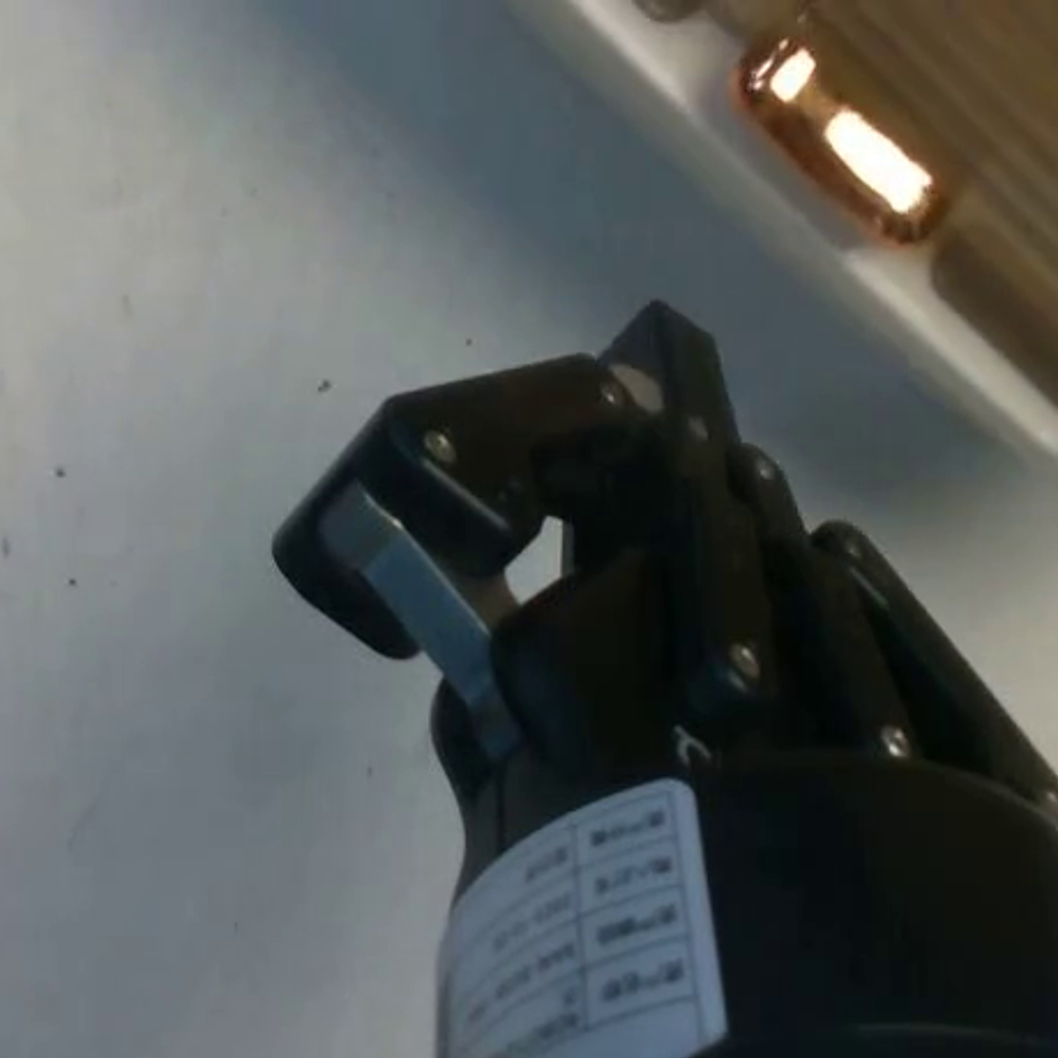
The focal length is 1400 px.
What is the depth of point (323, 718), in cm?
39.5
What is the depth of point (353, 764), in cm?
40.0
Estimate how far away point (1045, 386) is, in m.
0.267
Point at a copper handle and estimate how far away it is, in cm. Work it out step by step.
Location: (842, 144)
Edges: (750, 51), (929, 234)
Span in pixels = sqrt((929 - 750)^2 + (234 - 51)^2) = 256 px
Physical span ≈ 4.5 cm
Depth = focal length * physical span / span in pixels = 1400 * 4.5 / 256 = 24.6 cm
